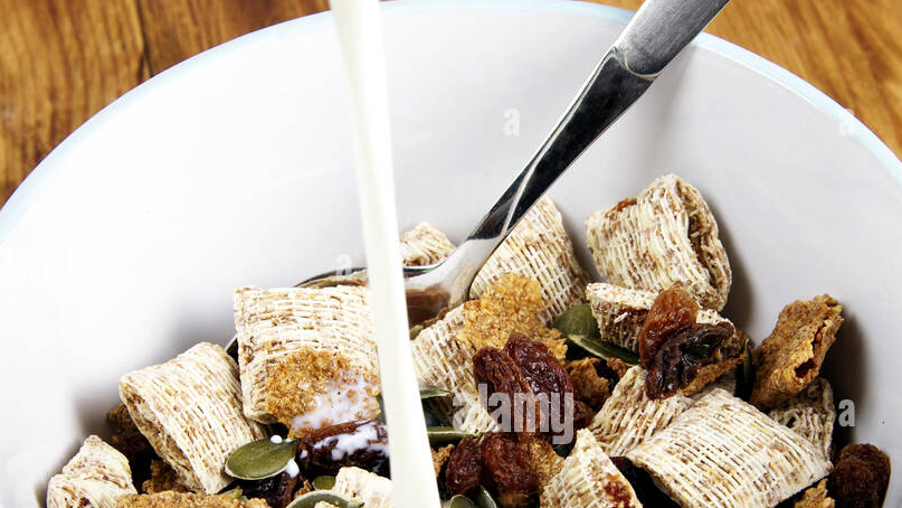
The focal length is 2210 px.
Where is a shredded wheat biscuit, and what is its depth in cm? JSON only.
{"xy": [729, 461], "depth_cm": 32.5}
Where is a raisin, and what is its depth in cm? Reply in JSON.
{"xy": [547, 386], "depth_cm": 34.1}
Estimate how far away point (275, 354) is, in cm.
34.1
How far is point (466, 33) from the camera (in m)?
0.357
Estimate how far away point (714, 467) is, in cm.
32.5
